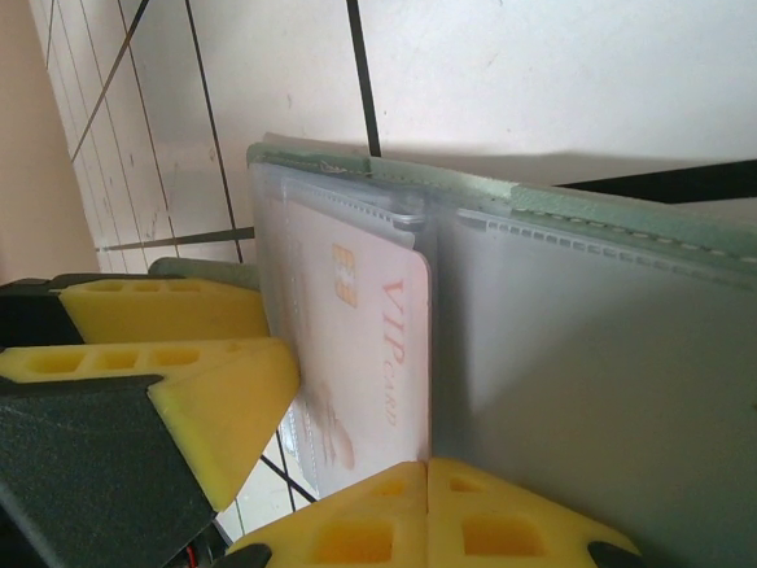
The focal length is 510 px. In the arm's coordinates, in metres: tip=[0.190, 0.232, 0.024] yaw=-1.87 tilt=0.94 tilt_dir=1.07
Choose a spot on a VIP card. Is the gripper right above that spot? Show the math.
VIP card: pixel (370, 346)
Going straight down, the gripper lands at: (466, 468)
Gap right in the image ≈ -0.019 m
Gap up in the image ≈ 0.021 m
Image right, in the arm's axes = (cos(yaw), sin(yaw)) = (cos(-1.87), sin(-1.87)) = (-0.295, -0.956)
Image up, in the arm's axes = (-sin(yaw), cos(yaw)) = (0.956, -0.295)
Move = gap right × image right + gap up × image up = -0.019 × (-0.295, -0.956) + 0.021 × (0.956, -0.295) = (0.026, 0.012) m
Target = tip + move = (0.190, 0.232) + (0.026, 0.012) = (0.216, 0.244) m
Distance to move = √(0.026² + 0.012²) = 0.029 m
Lined up (within 0.02 m)? 0.029 ≥ 0.02, so no
